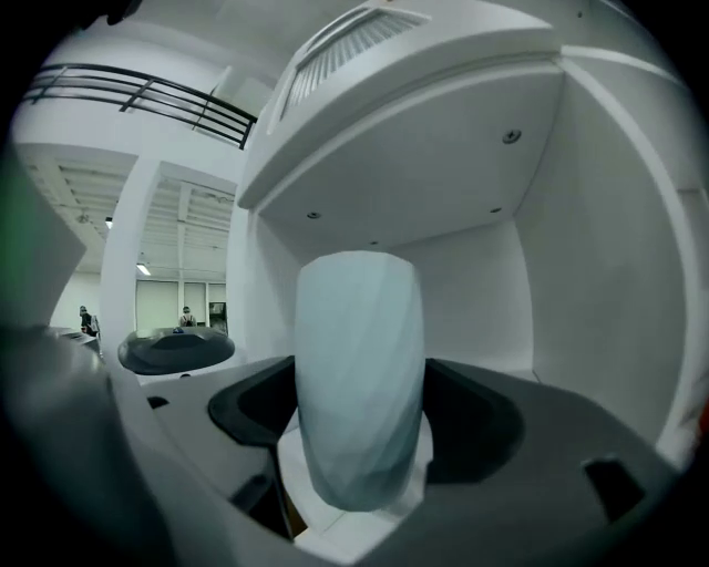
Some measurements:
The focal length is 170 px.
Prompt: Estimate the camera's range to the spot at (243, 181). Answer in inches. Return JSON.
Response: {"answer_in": 6}

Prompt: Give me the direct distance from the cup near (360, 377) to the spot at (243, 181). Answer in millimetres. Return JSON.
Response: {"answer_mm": 211}

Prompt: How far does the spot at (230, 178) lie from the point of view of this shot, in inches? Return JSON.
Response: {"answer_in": 50}

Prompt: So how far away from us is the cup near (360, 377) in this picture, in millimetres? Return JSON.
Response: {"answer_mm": 63}

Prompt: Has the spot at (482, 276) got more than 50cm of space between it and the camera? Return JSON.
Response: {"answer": false}

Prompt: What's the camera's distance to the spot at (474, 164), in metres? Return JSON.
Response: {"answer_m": 0.10}

